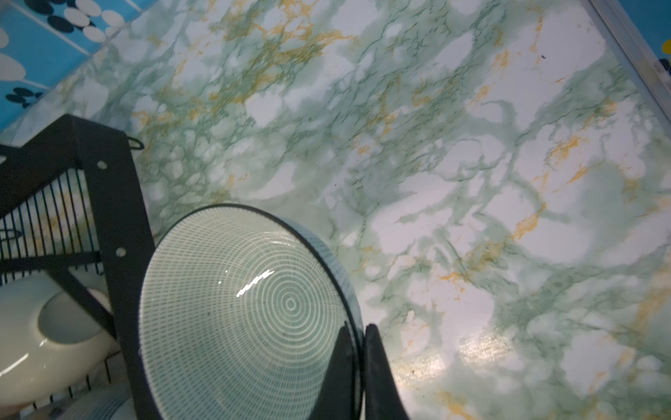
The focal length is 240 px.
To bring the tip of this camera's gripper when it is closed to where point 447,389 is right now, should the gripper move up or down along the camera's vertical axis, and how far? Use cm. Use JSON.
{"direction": "down", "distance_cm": 10.1}

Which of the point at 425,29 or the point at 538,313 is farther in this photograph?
the point at 425,29

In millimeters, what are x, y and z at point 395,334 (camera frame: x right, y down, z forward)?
(44, 113, 220)

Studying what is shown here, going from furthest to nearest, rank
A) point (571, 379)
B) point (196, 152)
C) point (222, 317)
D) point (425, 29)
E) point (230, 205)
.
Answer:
point (196, 152), point (425, 29), point (571, 379), point (222, 317), point (230, 205)

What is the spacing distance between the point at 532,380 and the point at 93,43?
66.2cm

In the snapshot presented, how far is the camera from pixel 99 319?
215mm

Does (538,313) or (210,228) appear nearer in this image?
(210,228)

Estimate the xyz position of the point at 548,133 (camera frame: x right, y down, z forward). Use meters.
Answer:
(0.171, -0.057, 0.200)

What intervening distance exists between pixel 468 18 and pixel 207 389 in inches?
13.09

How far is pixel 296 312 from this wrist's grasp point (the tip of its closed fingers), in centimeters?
5.4

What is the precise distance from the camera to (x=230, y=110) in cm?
28.2

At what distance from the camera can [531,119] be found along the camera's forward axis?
204 mm

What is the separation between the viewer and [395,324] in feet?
0.72

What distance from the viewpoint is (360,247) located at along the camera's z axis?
0.23 m

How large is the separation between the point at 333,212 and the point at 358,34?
0.585ft

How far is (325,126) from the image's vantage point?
0.25 metres

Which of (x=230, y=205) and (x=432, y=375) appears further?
(x=432, y=375)

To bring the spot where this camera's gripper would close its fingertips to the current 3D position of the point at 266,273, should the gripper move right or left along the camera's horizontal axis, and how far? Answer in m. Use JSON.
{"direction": "left", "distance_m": 0.049}

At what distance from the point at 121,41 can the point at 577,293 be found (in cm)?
60.2

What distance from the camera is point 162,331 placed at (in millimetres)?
120

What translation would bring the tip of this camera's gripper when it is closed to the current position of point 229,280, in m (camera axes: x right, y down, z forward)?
(-0.070, -0.009, 0.042)

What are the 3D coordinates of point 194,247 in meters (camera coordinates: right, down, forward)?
(-0.081, 0.021, 0.123)

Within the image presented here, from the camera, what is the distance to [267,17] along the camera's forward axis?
278 millimetres

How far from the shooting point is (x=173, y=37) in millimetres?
312

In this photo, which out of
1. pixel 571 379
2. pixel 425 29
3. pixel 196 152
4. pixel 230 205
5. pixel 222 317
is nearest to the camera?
pixel 230 205

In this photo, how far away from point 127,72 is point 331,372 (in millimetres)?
454

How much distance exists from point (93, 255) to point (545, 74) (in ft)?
1.47
